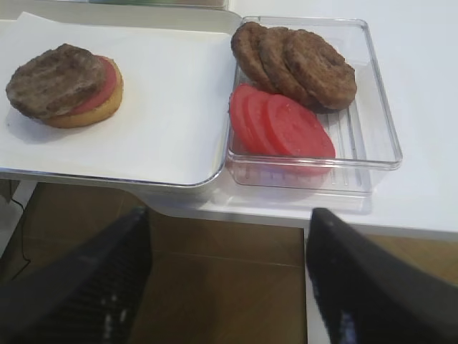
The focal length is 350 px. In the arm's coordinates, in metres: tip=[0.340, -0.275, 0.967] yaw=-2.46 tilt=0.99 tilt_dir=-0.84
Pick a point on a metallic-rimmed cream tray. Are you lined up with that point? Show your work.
Metallic-rimmed cream tray: pixel (21, 163)
Going straight down, the gripper lands at: (243, 322)
Offset right in the image ≈ -0.201 m
Offset up in the image ≈ 0.135 m
Image right, in the arm's axes = (cos(yaw), sin(yaw)) = (cos(-2.46), sin(-2.46)) = (-0.777, -0.630)
Image up, in the arm's axes = (-sin(yaw), cos(yaw)) = (0.630, -0.777)
Move = offset right * image right + offset up * image up = -0.201 * (-0.777, -0.630) + 0.135 * (0.630, -0.777) = (0.241, 0.022) m
Goal = tip + move = (0.340, -0.275) + (0.241, 0.022) = (0.581, -0.253) m
Length of the move = sqrt(0.241^2 + 0.022^2) = 0.242 m
Lined up (within 0.02 m)? 0.242 >= 0.02, so no
